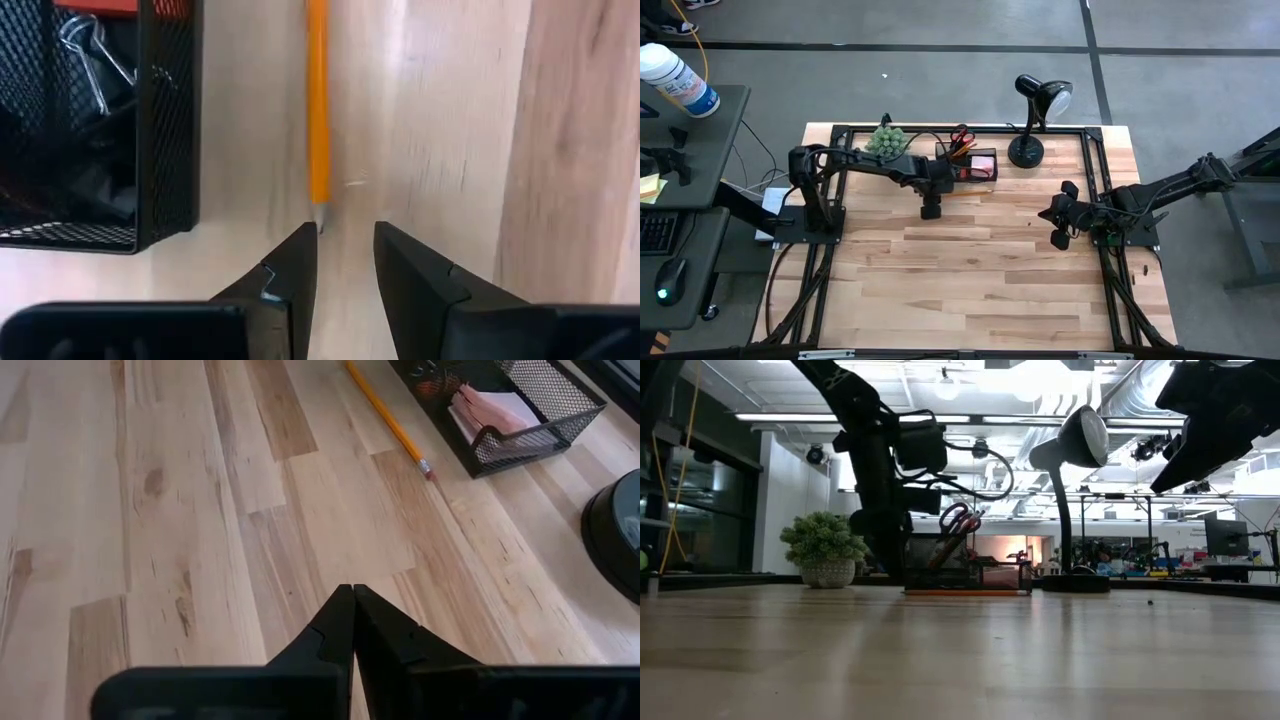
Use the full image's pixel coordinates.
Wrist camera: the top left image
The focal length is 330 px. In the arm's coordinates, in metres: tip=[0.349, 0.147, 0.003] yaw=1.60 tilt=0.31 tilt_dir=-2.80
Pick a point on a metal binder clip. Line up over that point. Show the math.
Metal binder clip: pixel (86, 55)
Where the gripper would land: (352, 230)
Offset right in the image ~ -0.096 m
Offset up in the image ~ 0.066 m
Image right, in the arm's axes = (cos(yaw), sin(yaw)) = (cos(1.60), sin(1.60)) = (-0.029, 1.000)
Image up, in the arm's axes = (-sin(yaw), cos(yaw)) = (-1.000, -0.029)
Move = offset right * image right + offset up * image up = -0.096 * (-0.029, 1.000) + 0.066 * (-1.000, -0.029) = (-0.063, -0.098) m
Goal = tip + move = (0.349, 0.147) + (-0.063, -0.098) = (0.286, 0.049) m
Length of the move = sqrt((-0.063)**2 + (-0.098)**2) = 0.117 m
Lined up before moving (within 0.02 m)? 0.117 >= 0.02, so no
